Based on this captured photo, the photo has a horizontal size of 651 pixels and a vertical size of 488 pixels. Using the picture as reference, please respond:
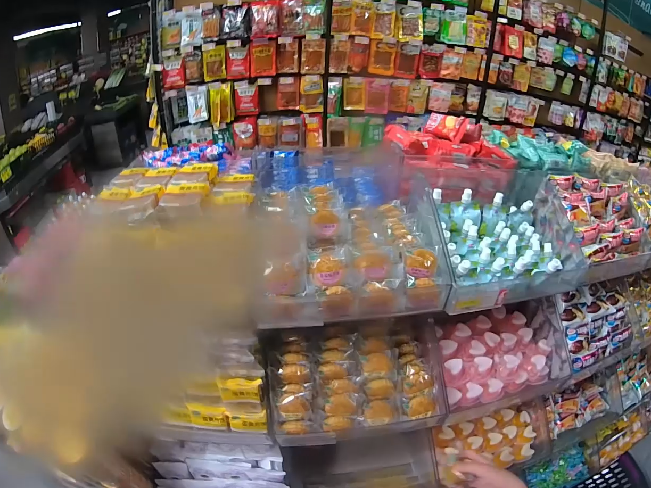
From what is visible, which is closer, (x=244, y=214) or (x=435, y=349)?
(x=244, y=214)

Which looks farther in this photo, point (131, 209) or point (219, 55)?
point (219, 55)

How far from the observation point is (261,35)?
1715 mm

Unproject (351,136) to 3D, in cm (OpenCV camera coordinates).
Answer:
(18.0, -78.4, 230.6)

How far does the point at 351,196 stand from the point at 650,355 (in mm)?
1186

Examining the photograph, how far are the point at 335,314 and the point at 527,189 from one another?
1.887 ft

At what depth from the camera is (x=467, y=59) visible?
189.1cm

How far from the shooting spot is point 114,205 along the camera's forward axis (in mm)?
444

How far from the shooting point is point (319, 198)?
1.918 feet

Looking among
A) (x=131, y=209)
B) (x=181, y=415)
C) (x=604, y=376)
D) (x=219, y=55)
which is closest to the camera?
(x=131, y=209)

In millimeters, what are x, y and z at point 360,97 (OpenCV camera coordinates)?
(224, -1019, 2125)

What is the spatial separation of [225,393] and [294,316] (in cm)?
18.2

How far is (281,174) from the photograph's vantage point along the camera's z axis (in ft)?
2.550

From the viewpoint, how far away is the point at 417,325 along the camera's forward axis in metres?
0.635

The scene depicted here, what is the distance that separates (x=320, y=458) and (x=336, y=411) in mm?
372

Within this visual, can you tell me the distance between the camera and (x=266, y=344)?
1.824ft

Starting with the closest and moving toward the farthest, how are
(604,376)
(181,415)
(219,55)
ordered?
1. (181,415)
2. (604,376)
3. (219,55)

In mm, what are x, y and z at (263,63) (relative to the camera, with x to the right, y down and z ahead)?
(-438, -1155, 1875)

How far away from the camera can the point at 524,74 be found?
1927 millimetres

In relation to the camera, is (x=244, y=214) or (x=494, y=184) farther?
(x=494, y=184)

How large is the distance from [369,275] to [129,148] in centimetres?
371.6

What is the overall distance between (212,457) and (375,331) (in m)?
0.439

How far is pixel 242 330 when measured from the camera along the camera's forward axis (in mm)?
484
